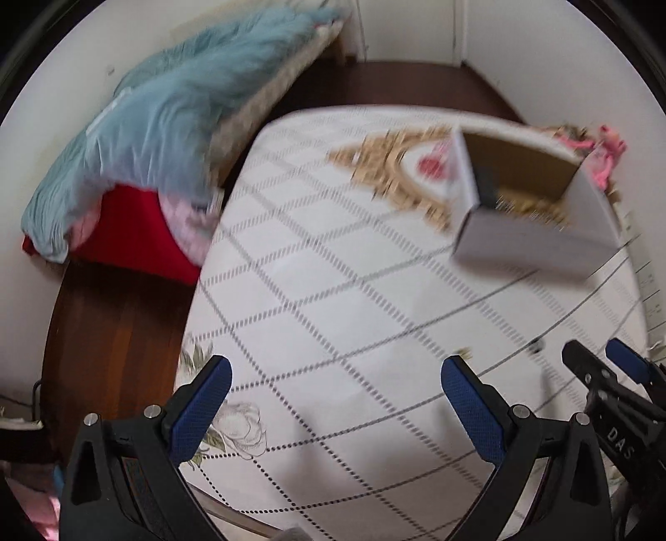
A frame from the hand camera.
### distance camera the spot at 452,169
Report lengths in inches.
Roughly 8.6 in.

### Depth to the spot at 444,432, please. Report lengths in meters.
Maybe 0.159 m.

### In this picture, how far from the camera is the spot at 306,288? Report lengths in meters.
0.229 m from the camera.

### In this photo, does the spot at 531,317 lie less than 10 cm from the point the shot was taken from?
nope

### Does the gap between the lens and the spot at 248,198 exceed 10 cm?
yep

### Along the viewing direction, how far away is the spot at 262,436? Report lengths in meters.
0.177 m.

